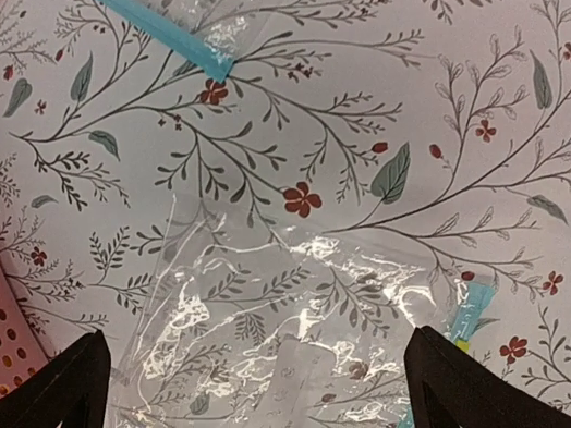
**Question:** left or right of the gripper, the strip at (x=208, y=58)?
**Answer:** Left

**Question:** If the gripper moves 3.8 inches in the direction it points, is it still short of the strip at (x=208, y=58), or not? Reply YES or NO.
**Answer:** YES

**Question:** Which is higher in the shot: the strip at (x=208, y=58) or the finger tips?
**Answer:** The strip at (x=208, y=58)

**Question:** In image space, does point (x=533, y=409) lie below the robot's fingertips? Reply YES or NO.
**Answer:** YES

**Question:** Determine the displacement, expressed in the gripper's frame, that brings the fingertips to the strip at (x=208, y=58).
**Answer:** 1.0 inches left, 2.2 inches up and 5.6 inches forward

